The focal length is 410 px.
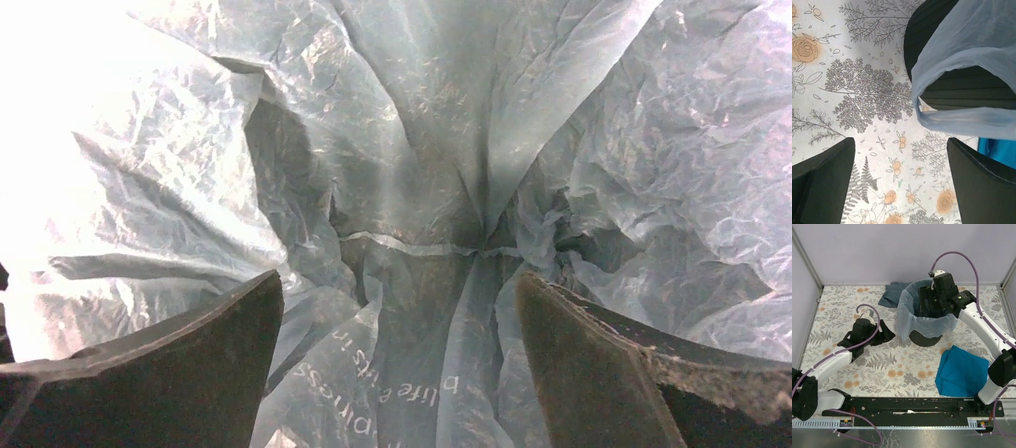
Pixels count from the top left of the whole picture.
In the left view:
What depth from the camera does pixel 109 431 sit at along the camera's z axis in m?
0.063

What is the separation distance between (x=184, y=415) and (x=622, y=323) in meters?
0.098

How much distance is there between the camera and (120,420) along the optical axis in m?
0.064

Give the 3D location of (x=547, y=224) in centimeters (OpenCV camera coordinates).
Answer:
(7.9, -0.2, 21.7)

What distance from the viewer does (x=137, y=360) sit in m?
0.069

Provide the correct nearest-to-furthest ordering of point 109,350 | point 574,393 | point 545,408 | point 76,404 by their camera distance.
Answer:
1. point 76,404
2. point 109,350
3. point 574,393
4. point 545,408

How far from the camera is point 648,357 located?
0.071 meters

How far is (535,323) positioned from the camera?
0.127 m

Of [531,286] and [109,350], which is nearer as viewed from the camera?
[109,350]

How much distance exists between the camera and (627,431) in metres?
0.076

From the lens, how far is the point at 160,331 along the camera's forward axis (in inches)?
3.50

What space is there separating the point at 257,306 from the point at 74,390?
0.067m

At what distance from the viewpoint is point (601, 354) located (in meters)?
0.085

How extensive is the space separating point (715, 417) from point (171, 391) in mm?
91

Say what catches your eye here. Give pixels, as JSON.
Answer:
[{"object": "wrinkled bag", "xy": [438, 140]}]

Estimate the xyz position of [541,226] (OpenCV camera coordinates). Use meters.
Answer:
(0.077, -0.001, 0.220)

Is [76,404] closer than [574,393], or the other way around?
[76,404]

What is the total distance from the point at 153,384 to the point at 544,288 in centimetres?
10.1
